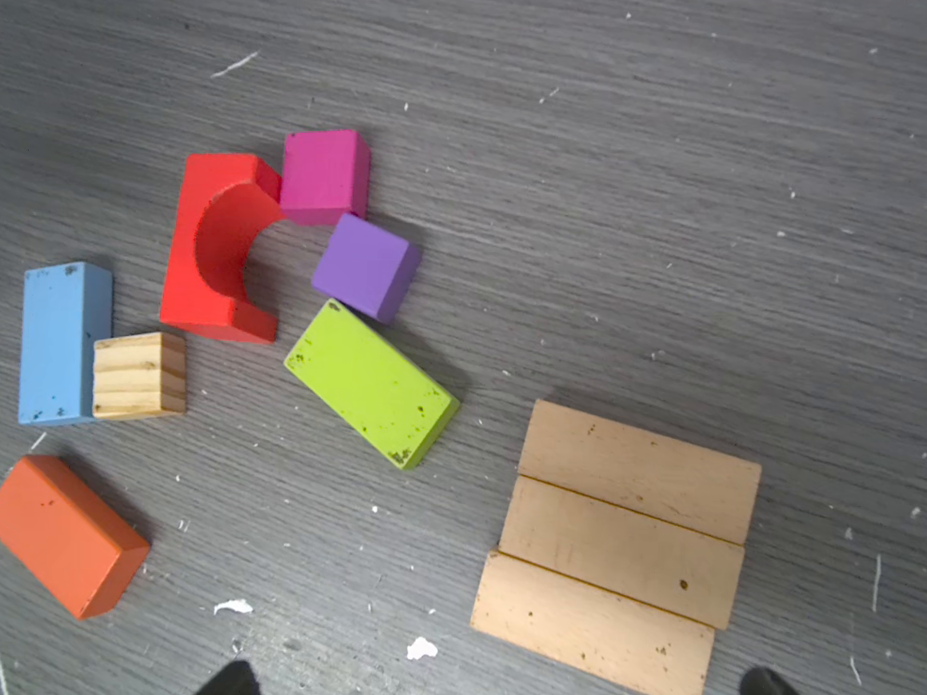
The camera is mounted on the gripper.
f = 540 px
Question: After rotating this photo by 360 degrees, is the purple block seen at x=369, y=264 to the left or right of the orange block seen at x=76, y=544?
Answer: Right.

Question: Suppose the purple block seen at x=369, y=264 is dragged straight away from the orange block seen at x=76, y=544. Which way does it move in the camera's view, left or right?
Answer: Right.

